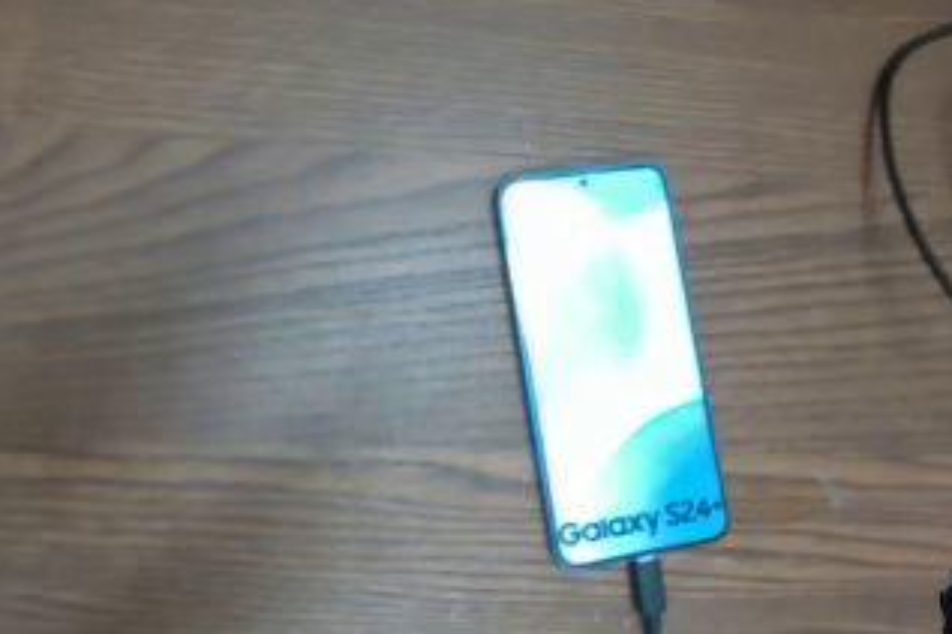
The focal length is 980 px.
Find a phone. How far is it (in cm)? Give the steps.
Location: (590, 235)
Opposite edges: (580, 168), (644, 553)
Size in the image = sqrt((644 - 580)^2 + (553 - 168)^2) = 390 px
Actual size ≈ 15.7 cm
Depth = focal length * actual size / size in the image = 980 * 15.7 / 390 = 39.5 cm
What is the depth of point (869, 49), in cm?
45.7
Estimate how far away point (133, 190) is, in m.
0.380
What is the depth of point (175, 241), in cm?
38.0
